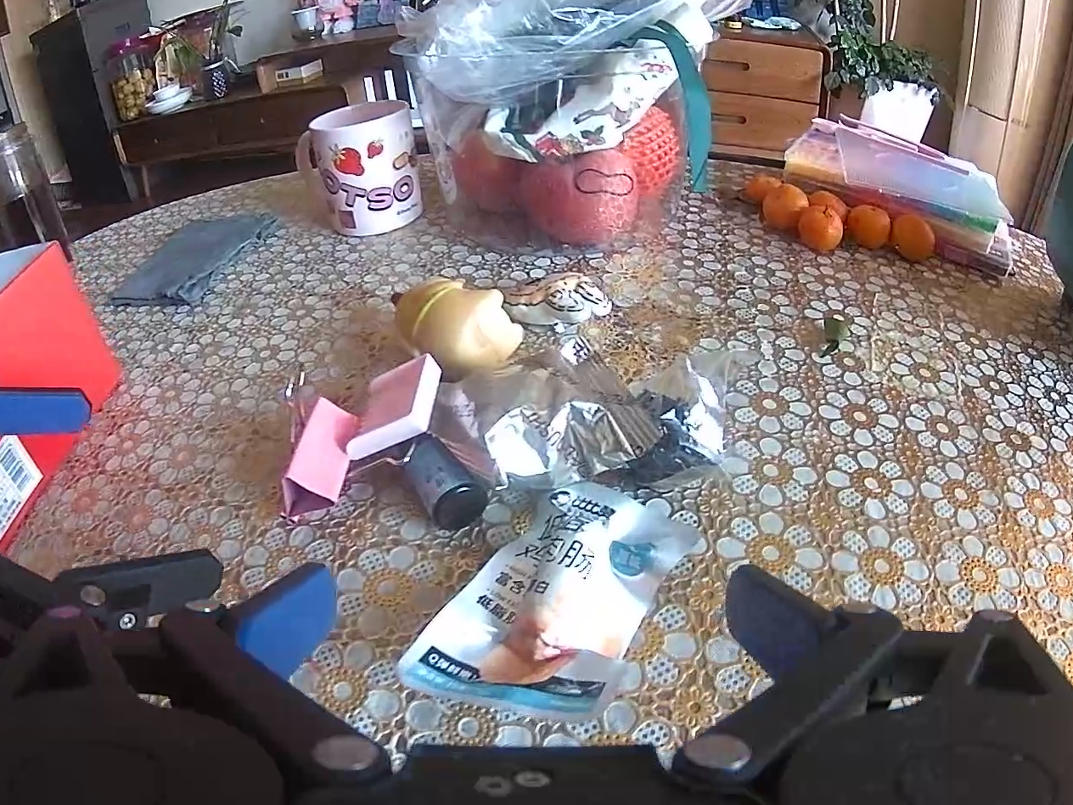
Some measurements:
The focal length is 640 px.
The camera sees the white snack packet at a depth of 0.197 m.
The span of the white snack packet from edge to edge is 0.060 m.
The strawberry mug is at a depth of 0.420 m.
